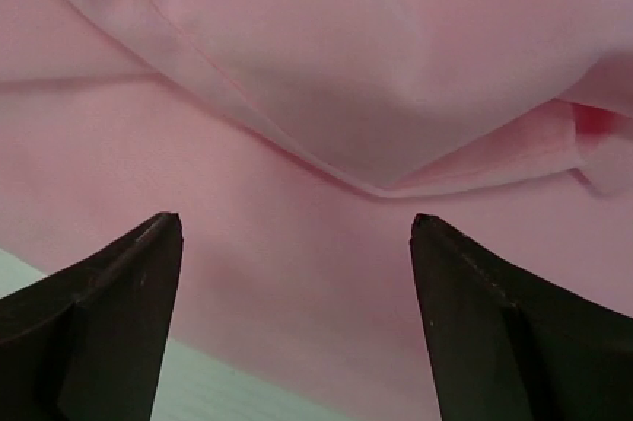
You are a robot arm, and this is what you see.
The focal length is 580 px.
How far forward until the jaws are level with the pink cloth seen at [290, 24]? Answer: 1.2 inches
